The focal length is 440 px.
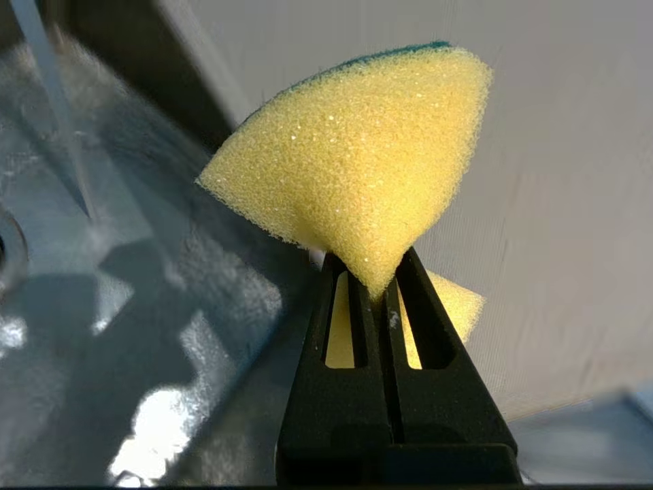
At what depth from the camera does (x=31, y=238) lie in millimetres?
381

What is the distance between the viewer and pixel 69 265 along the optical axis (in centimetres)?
38.5

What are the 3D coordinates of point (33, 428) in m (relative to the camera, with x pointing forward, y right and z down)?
(0.338, -0.226, 0.142)

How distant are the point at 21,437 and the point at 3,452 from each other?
0.014 meters

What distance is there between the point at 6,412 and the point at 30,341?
2.14 inches

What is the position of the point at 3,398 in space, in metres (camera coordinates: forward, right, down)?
(0.339, -0.250, 0.119)

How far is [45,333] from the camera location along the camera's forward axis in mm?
363

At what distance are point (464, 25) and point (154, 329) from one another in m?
0.361

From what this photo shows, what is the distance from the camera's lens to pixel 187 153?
47.2 cm

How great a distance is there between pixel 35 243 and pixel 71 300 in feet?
0.192

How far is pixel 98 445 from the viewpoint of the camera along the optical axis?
1.148 feet

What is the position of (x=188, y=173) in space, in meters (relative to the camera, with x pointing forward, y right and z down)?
(0.466, -0.145, -0.075)

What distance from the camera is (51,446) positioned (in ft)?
1.110

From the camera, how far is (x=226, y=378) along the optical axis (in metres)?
0.403

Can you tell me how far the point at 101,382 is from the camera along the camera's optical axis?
14.42 inches

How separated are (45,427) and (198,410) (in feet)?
0.380

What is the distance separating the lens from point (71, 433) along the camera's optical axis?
346mm
